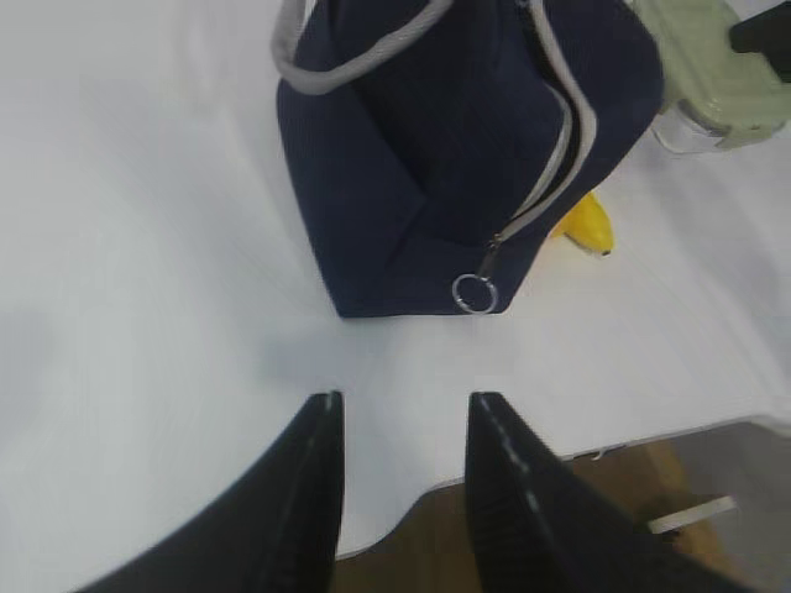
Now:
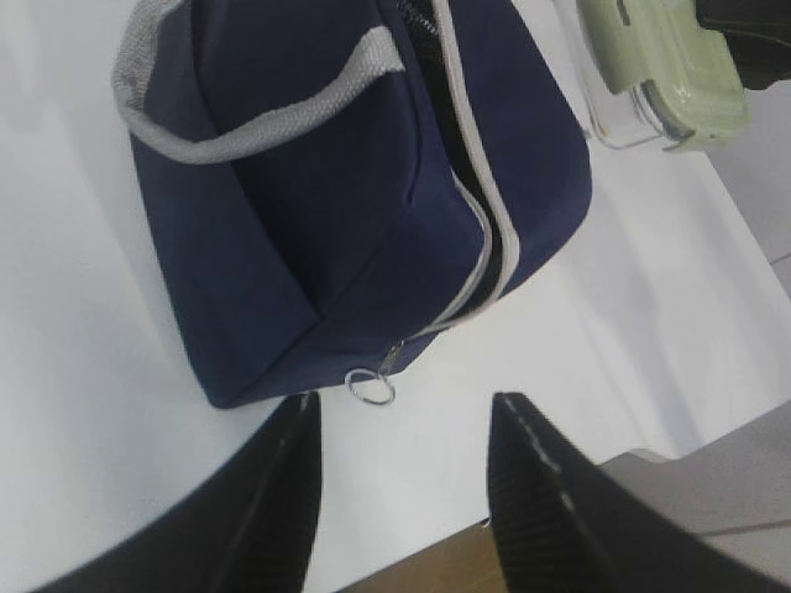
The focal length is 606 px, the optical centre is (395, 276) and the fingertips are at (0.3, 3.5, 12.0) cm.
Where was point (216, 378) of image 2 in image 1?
[342, 280]
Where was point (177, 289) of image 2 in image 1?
[307, 204]
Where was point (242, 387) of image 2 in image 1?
[364, 289]
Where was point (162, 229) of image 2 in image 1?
[298, 159]
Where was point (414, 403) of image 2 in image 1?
[526, 327]
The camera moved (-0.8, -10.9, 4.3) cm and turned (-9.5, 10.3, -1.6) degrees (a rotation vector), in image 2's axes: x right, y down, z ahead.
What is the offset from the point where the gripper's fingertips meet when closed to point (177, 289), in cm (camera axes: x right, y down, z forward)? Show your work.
Same point in image 1: (307, 204)
Lens distortion: small
With the camera's turn undone = (307, 204) rotated by (9.5, -10.3, 1.6) degrees = (190, 89)
Shift in y = 89 − 289 = -200 px
Pixels from centre = 89 − 276 = -187 px
Depth = (focal length × move down − pixels from centre × move ahead) ÷ shift = (606 × (-10.9) − (-187) × 4.3) ÷ (-200) = (-6605.4 − (-804.1)) ÷ (-200) = -5801.3 ÷ (-200) = 29.0 cm
Right of the camera = (x − centre x) × depth ÷ focal length = (177 − 395) × 29.0 ÷ 606 = -10.4 cm
Down from the camera = (y − centre y) × depth ÷ focal length = (289 − 276) × 29.0 ÷ 606 = 0.6 cm
Offset = (right, down, depth) − fingertips = (-10.4, 0.6, 29.0) − (0.3, 3.5, 12.0) = (-10.7, -2.9, 17.0) cm
Is that point where the fingertips would close? no
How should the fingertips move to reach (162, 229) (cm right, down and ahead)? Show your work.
Same point in image 1: (298, 159)
Lens distortion: small
With the camera's turn undone = (298, 159) rotated by (9.5, -10.3, 1.6) degrees = (179, 37)
Shift in y = 37 − 229 = -192 px
Pixels from centre = 37 − 276 = -239 px
Depth = (focal length × move down − pixels from centre × move ahead) ÷ shift = (606 × (-10.9) − (-239) × 4.3) ÷ (-192) = (-6605.4 − (-1027.7)) ÷ (-192) = -5577.7 ÷ (-192) = 29.1 cm
Right of the camera = (x − centre x) × depth ÷ focal length = (162 − 395) × 29.1 ÷ 606 = -11.2 cm
Down from the camera = (y − centre y) × depth ÷ focal length = (229 − 276) × 29.1 ÷ 606 = -2.3 cm
Offset = (right, down, depth) − fingertips = (-11.2, -2.3, 29.1) − (0.3, 3.5, 12.0) = (-11.5, -5.8, 17.1) cm
Is that point where the fingertips would close? no
